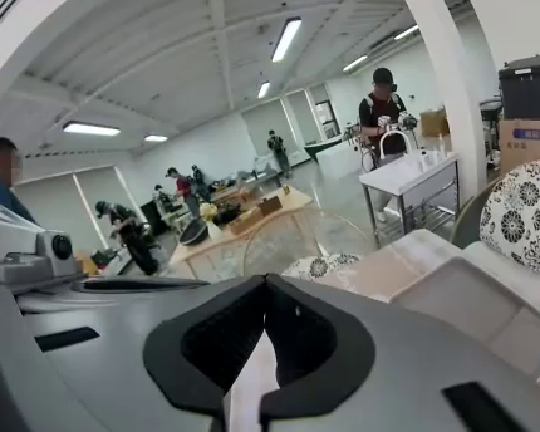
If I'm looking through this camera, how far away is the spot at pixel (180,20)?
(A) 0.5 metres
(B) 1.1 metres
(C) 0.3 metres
B

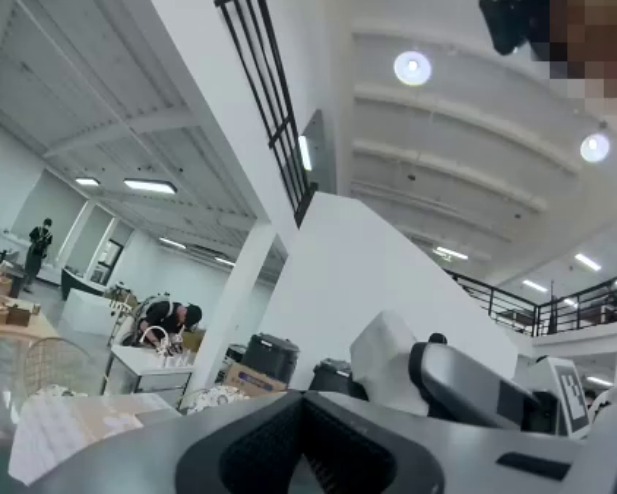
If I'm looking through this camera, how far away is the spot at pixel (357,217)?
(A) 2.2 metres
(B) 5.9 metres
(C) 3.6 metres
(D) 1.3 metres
C

